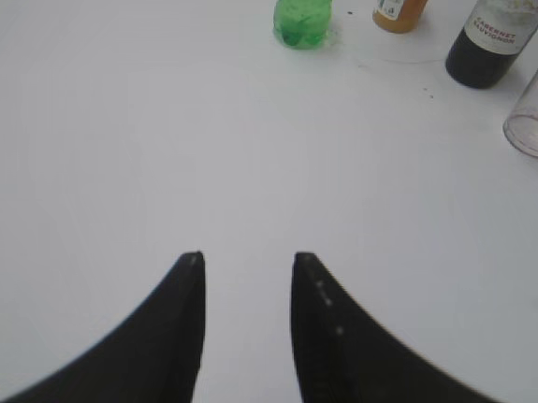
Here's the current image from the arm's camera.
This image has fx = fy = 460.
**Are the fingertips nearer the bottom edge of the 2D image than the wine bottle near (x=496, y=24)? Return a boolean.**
True

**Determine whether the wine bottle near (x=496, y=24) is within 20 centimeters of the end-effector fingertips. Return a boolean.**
False

